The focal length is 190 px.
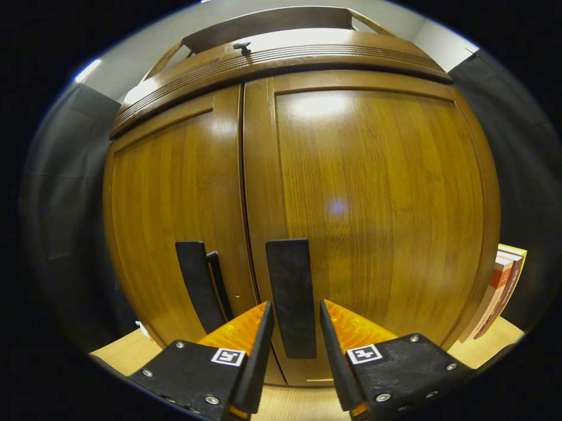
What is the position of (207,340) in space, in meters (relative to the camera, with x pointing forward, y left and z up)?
(0.082, 0.047, -0.090)

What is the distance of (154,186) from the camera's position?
19.8 centimetres

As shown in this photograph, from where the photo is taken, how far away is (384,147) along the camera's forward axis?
0.492ft

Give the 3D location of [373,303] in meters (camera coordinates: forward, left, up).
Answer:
(0.158, -0.097, -0.113)

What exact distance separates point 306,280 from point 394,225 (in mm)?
100

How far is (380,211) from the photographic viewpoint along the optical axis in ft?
0.51

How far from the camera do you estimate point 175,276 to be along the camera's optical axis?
7.83 inches

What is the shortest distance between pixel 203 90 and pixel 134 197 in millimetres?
187

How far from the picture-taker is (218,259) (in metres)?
0.18

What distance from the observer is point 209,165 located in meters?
0.18

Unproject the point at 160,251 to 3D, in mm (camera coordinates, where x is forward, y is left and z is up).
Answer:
(201, 157, -59)

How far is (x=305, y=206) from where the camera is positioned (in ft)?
0.55

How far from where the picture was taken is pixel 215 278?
167mm

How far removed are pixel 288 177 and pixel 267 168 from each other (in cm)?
2.3

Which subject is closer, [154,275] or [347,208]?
[347,208]

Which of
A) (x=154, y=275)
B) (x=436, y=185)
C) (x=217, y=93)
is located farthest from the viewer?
(x=154, y=275)

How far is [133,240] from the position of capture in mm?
211

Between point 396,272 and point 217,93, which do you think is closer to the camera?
point 396,272

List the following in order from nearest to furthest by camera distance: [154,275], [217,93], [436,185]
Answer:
1. [436,185]
2. [217,93]
3. [154,275]

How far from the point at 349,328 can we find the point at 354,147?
0.549ft

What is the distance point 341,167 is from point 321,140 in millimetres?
34

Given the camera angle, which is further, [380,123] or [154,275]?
[154,275]

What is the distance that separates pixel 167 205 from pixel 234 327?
0.17 metres
